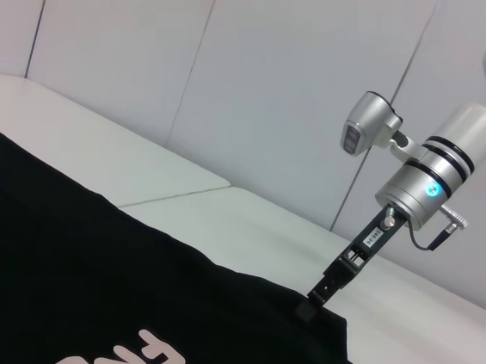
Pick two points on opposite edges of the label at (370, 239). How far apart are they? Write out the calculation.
True size: about 2.0 cm
Opposite edges: (366, 244), (380, 230)
Size in pixels = sqrt((380 - 366)^2 + (244 - 230)^2) = 20 px
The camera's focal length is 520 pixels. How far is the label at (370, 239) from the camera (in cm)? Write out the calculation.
Depth = focal length * true size / size in pixels = 520 * 2.0 / 20 = 52.0 cm
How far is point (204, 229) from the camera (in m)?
0.696
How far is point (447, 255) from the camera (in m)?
0.818
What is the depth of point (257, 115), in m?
0.923
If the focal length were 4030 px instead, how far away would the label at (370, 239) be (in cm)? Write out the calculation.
Depth = focal length * true size / size in pixels = 4030 * 2.0 / 20 = 403.0 cm
